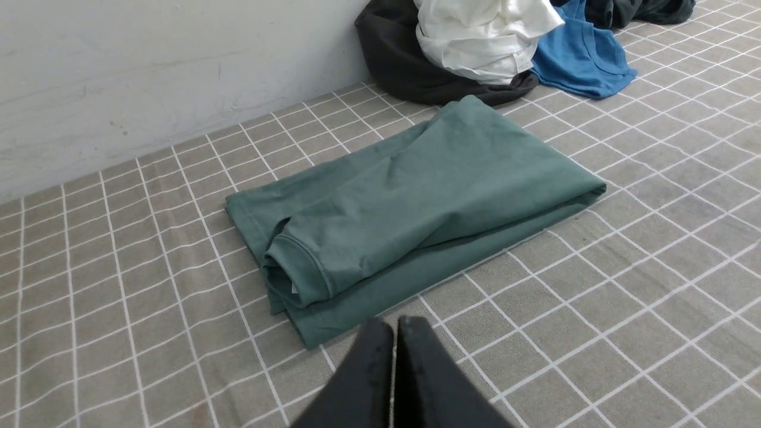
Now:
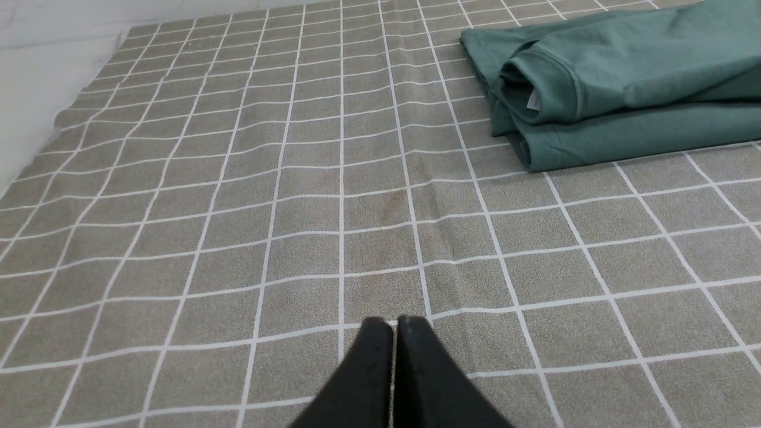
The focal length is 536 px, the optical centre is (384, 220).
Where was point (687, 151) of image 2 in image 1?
[420, 292]
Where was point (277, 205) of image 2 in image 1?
out of view
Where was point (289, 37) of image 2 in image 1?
[54, 233]
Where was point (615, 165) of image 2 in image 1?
hidden
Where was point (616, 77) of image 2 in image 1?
[354, 252]
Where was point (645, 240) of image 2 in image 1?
hidden
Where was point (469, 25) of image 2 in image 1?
[232, 184]
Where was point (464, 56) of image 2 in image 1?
[233, 225]
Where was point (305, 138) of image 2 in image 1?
[96, 365]
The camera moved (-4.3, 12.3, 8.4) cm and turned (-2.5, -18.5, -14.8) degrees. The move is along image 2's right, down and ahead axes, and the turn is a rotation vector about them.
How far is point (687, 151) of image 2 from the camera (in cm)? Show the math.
Match in image 1: (420, 292)
Lens distortion: small
Corrected for the turn = (420, 292) rotated by (2.5, 18.5, 14.8) degrees = (583, 303)
Shift in y = 303 - 151 = 152 px
Pixels from centre = 303 - 220 = 83 px
Depth = (focal length · move down - pixels from centre · move ahead) / shift = (536 · 12.3 - 83 · 8.4) / 152 = (6592.8 - 697.2) / 152 = 5895.6 / 152 = 38.8 cm
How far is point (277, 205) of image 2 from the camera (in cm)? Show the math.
Match in image 1: out of view, so can't triangulate
Estimated depth ≈ 36.8 cm
